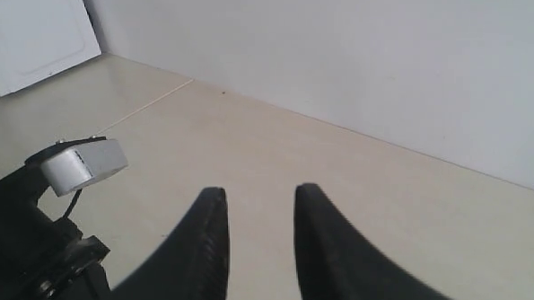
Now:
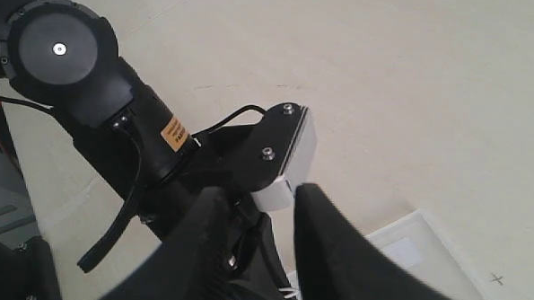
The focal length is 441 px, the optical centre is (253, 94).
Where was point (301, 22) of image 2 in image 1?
[184, 174]
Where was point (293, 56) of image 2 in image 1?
[176, 205]
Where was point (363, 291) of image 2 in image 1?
on the gripper
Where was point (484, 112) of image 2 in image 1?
hidden
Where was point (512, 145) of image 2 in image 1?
hidden
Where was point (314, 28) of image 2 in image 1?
[196, 179]
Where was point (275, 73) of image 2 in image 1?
[160, 222]
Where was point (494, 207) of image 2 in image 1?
out of view
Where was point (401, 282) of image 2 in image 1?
on the gripper
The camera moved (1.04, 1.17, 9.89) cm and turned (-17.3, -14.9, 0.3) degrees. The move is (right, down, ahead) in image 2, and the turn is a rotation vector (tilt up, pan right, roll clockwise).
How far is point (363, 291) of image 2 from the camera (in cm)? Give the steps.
Same point in image 1: it moves with the camera, so can't triangulate
Depth ≈ 6.9 cm
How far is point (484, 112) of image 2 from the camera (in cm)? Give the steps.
Same point in image 1: hidden, so can't triangulate
Depth ≈ 46.1 cm
